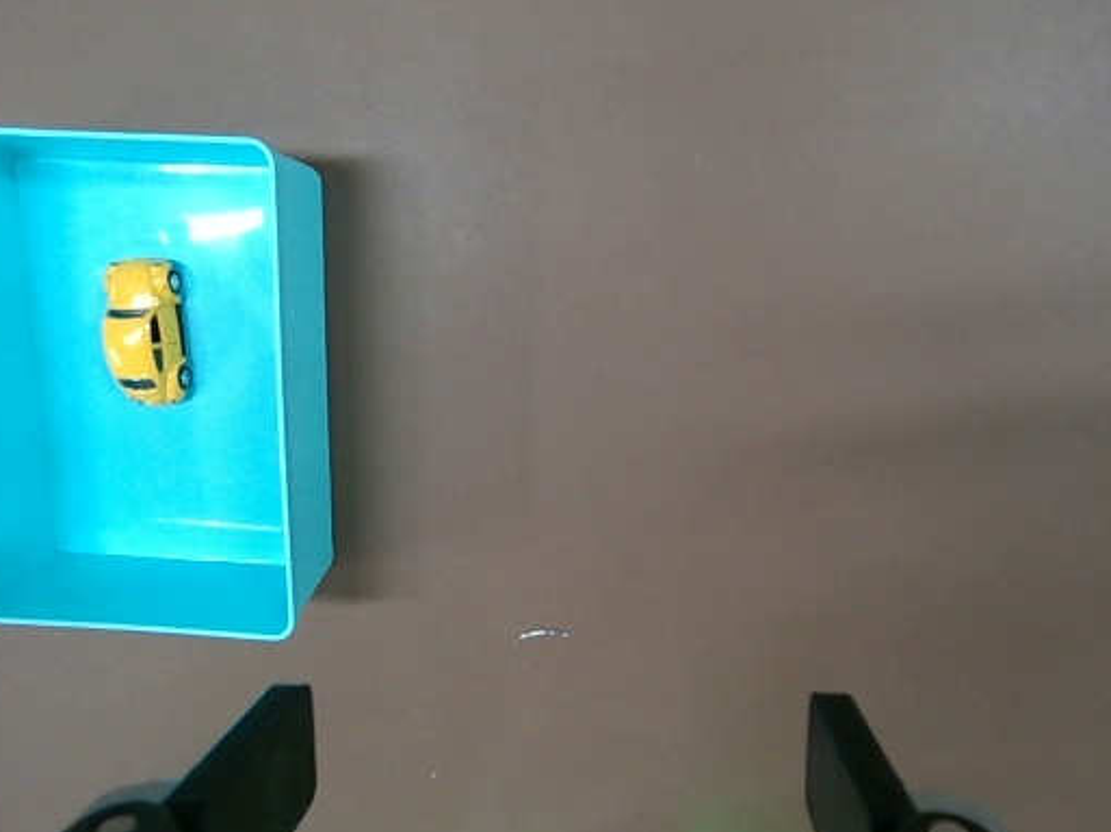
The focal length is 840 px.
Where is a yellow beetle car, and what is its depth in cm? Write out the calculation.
Location: (144, 321)
Edges: (136, 258), (152, 403)
Size in pixels = sqrt((152 - 136)^2 + (403 - 258)^2) = 146 px
Real size: about 10.2 cm
Distance from the camera = focal length * real size / size in pixels = 840 * 10.2 / 146 = 58.7 cm
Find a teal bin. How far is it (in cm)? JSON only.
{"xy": [100, 510], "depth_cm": 64.8}
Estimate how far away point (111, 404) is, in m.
0.629
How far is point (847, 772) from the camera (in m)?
0.123
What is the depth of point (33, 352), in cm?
61.9
